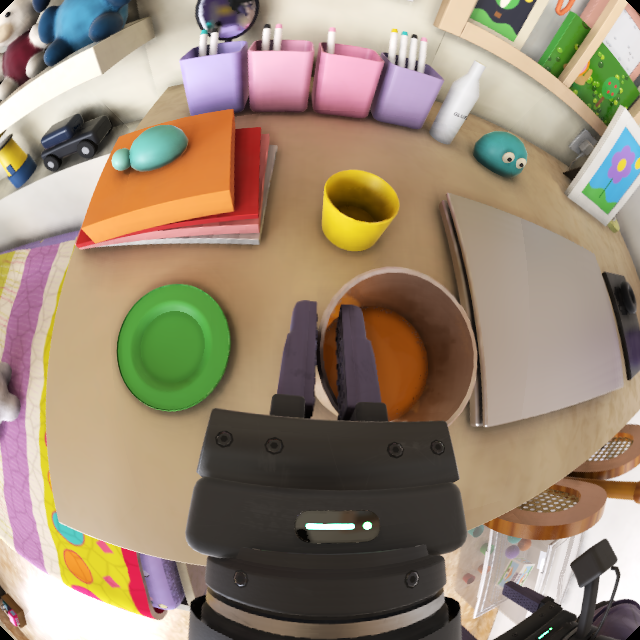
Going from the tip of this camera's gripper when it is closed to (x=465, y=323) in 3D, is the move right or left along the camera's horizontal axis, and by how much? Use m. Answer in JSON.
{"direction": "right", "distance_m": 0.072}

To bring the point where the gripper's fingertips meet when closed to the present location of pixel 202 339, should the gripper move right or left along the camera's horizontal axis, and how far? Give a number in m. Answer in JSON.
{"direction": "left", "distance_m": 0.092}

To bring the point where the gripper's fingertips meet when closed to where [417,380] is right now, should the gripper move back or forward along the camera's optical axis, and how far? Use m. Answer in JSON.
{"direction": "forward", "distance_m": 0.029}

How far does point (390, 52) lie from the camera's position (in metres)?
0.235

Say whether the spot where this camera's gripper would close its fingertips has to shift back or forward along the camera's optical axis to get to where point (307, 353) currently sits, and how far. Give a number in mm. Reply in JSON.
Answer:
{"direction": "back", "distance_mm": 31}

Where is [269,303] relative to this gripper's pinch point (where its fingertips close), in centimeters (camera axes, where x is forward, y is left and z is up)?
(7.9, 4.4, 1.1)

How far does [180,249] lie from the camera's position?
8.42 inches

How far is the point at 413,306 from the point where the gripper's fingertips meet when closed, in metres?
0.058

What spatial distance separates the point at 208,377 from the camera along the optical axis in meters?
0.176

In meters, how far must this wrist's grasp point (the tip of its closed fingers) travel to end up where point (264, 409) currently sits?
0.097

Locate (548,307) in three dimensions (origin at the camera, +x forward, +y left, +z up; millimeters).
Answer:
(222, -256, 14)

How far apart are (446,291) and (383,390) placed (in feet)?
0.226

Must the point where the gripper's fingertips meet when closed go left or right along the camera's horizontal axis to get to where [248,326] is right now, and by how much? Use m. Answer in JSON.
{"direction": "left", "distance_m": 0.059}

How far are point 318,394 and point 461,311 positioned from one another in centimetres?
9.2

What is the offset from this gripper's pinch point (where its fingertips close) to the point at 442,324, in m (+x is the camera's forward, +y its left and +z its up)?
(0.012, -0.067, -0.005)

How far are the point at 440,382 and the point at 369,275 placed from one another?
7.7 centimetres

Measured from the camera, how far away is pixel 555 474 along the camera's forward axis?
18.9 centimetres

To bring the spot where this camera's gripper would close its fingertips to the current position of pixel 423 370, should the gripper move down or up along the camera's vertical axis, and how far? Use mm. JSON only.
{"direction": "down", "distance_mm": 35}

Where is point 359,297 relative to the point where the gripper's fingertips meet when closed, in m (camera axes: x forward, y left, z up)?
(0.019, -0.019, 0.010)

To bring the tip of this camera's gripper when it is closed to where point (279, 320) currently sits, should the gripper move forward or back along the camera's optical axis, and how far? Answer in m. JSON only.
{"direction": "forward", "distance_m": 0.076}
